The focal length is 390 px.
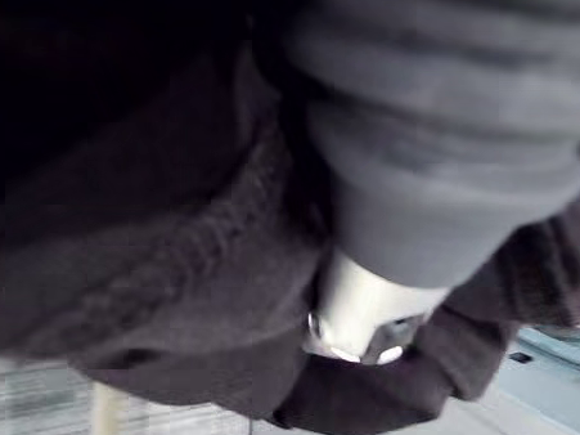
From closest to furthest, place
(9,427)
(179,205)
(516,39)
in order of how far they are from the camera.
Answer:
(516,39), (179,205), (9,427)

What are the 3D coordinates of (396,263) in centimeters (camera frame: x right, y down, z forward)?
(1.9, 0.8, 7.2)

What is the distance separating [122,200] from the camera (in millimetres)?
65

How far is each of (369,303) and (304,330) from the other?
0.060 ft

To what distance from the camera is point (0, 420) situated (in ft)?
1.828

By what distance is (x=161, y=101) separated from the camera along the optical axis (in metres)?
0.070

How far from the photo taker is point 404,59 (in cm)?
4.9

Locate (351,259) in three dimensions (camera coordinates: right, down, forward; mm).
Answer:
(12, 8, 76)

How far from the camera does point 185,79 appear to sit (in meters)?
0.071

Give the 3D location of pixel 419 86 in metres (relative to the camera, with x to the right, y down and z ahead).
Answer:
(0.016, -0.016, 0.049)

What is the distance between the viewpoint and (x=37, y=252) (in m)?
0.059

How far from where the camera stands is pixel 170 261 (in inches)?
2.56

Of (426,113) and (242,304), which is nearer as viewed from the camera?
(426,113)

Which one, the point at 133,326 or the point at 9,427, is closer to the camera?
the point at 133,326

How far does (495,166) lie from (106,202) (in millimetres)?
61

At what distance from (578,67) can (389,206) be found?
0.094 feet

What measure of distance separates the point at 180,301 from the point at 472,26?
0.058 meters

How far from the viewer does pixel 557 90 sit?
49mm

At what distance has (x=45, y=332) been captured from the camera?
0.198 ft

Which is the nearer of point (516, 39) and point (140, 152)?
point (516, 39)

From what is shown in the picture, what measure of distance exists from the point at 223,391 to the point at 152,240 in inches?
2.16

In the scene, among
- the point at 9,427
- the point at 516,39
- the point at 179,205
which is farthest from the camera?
the point at 9,427

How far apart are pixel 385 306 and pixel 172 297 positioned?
40 millimetres
